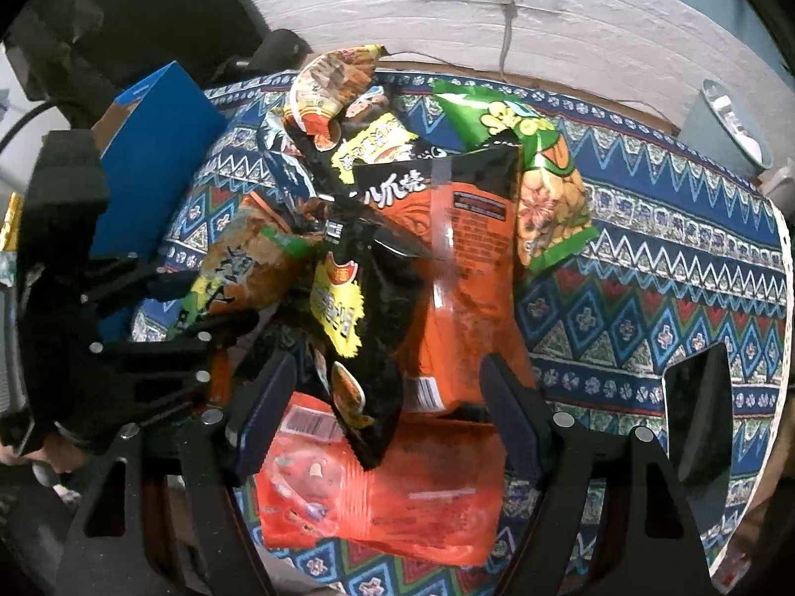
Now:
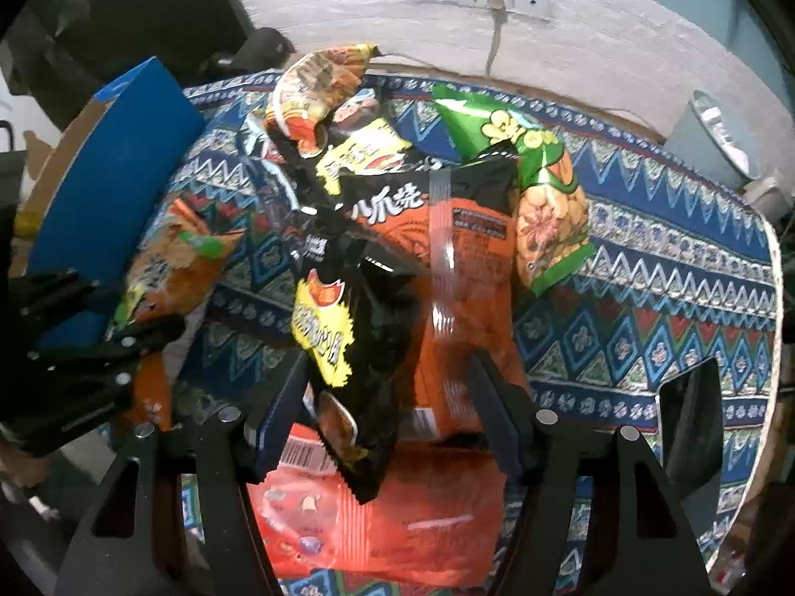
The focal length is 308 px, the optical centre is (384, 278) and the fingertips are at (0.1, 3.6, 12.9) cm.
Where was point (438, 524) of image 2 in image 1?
[439, 495]
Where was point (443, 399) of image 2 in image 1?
[446, 371]
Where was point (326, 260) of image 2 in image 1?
[341, 243]
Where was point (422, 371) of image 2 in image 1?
[427, 343]
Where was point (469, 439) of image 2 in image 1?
[472, 413]
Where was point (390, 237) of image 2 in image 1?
[396, 219]
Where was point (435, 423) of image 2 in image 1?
[438, 394]
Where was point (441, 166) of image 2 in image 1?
[445, 155]
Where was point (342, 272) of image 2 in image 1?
[355, 254]
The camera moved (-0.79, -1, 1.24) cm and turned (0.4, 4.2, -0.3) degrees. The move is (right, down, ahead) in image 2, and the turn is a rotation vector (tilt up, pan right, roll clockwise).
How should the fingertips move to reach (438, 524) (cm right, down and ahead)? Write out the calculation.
Match in image 1: (439, 495)
Lens distortion: too large to triangulate
Depth by eye ≈ 11.1 cm
Right of the camera ≈ 2.6 cm
Down from the camera ≈ 11.8 cm
Offset = (right, down, depth) - fingertips = (2.6, 11.8, 11.1) - (0.1, 3.6, 12.9) = (2.5, 8.2, -1.8) cm
Between the fingers? no
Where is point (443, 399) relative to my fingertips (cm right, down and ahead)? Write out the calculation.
Match in image 1: (446, 371)
Lens distortion: too large to triangulate
Depth by eye ≈ 11.7 cm
Right of the camera ≈ 2.4 cm
Down from the camera ≈ 4.9 cm
Offset = (right, down, depth) - fingertips = (2.4, 4.9, 11.7) - (0.1, 3.6, 12.9) = (2.3, 1.3, -1.2) cm
Between the fingers? maybe
